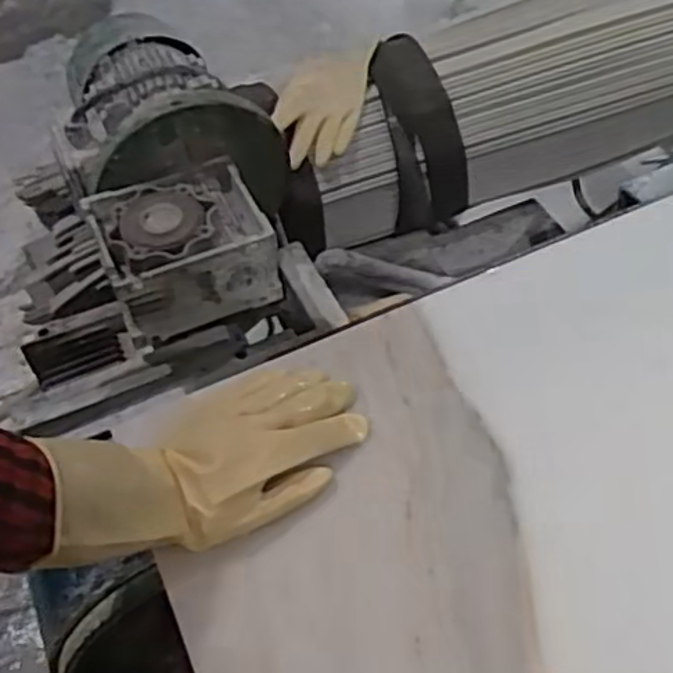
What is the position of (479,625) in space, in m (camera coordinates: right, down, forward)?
(0.095, 0.191, 0.541)

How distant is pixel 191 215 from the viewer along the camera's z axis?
715mm

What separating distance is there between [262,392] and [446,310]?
17.8 cm

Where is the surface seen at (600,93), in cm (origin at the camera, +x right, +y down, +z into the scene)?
(32.3, -29.8, 99.1)

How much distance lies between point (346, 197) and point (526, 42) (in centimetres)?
29.7

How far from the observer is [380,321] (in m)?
0.708

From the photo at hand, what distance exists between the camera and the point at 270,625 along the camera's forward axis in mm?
554

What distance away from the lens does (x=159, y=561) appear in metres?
0.587

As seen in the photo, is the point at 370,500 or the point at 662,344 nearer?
the point at 370,500

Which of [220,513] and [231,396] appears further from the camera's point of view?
[231,396]

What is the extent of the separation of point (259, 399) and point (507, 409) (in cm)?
19.6

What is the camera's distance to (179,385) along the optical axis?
2.404ft

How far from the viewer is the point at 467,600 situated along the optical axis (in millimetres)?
554

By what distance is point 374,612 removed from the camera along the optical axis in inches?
21.83

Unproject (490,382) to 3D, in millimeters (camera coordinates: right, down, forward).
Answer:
(125, 38, 660)

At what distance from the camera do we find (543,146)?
101.3 centimetres

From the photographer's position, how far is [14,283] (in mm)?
1797

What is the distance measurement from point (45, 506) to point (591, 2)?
2.984 feet

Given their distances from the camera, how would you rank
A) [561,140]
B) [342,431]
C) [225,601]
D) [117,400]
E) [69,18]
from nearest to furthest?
[225,601] → [342,431] → [117,400] → [561,140] → [69,18]

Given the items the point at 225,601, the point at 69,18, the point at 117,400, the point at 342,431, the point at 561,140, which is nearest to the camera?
the point at 225,601

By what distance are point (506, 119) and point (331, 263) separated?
35.4 centimetres

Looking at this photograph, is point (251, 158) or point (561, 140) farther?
point (561, 140)

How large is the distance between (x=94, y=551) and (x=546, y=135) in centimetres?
75.0
